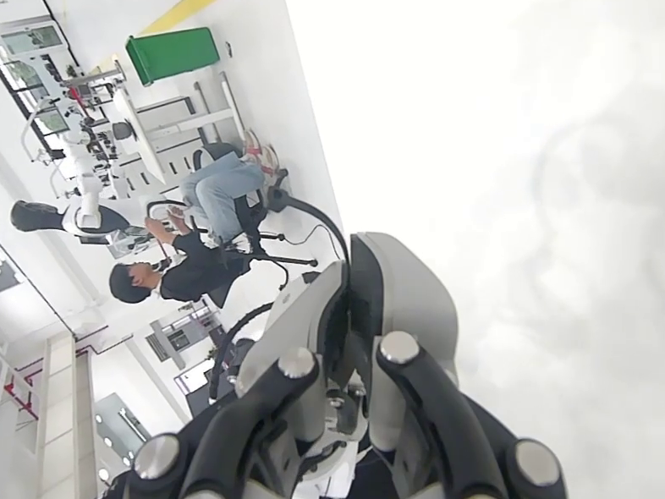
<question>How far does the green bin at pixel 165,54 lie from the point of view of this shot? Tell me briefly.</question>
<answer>From the viewpoint of this photo, the green bin at pixel 165,54 is 215 cm away.</answer>
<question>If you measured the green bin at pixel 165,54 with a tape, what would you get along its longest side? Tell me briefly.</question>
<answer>Along its longest axis, the green bin at pixel 165,54 measures 46 cm.</answer>
